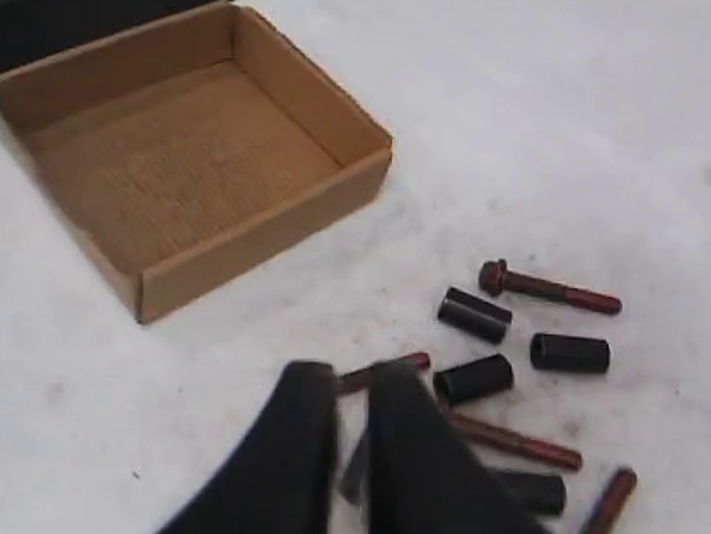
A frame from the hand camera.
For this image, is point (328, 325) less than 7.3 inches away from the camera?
No

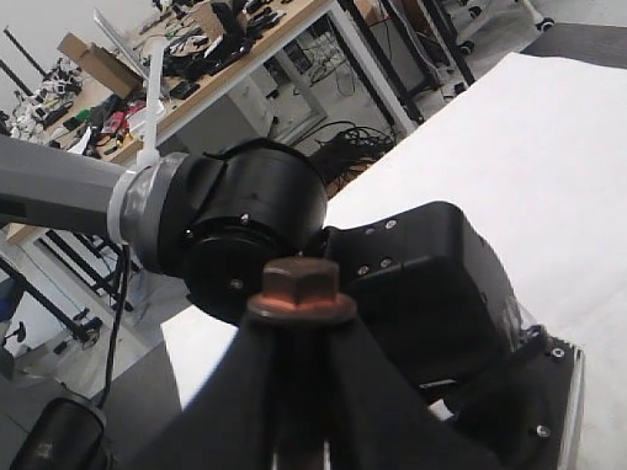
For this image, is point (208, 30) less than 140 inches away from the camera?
Yes

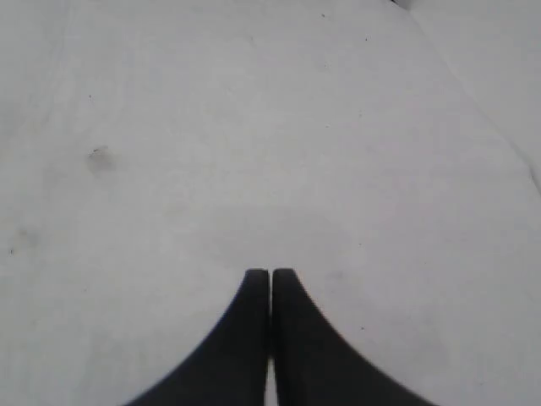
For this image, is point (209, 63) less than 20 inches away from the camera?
Yes

